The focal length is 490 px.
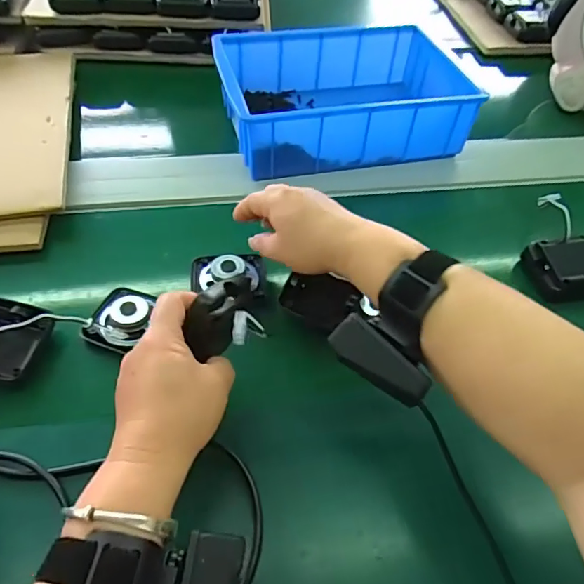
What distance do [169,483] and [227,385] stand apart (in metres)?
0.074

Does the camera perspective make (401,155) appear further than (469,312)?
Yes

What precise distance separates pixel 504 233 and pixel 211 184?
38.4cm

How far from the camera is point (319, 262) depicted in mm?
368

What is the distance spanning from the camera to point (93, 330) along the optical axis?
1.418 feet

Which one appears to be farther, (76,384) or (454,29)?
(454,29)

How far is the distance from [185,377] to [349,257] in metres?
0.142

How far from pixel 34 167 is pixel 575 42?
28.22 inches

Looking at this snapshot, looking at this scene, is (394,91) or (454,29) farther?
(454,29)

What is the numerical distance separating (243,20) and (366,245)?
1.801 ft

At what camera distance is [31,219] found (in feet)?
1.627

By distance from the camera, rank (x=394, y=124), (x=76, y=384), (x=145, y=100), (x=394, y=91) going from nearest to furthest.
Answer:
(x=76, y=384) → (x=394, y=124) → (x=394, y=91) → (x=145, y=100)

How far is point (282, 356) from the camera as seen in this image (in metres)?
0.449

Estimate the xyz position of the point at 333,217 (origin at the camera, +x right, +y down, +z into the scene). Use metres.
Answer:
(0.031, -0.055, 0.366)

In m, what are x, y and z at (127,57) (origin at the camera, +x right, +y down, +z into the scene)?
(-0.246, -0.351, 0.735)

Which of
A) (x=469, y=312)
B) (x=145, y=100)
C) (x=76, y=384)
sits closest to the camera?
(x=469, y=312)

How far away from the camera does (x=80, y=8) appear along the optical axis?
2.283ft

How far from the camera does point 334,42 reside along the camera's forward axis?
0.672 meters

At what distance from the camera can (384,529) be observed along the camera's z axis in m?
0.373

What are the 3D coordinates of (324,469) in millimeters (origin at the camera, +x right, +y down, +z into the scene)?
(27, 148, 409)

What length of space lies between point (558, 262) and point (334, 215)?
26.8 centimetres

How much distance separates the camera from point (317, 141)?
0.557 metres

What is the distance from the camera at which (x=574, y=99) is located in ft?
2.301
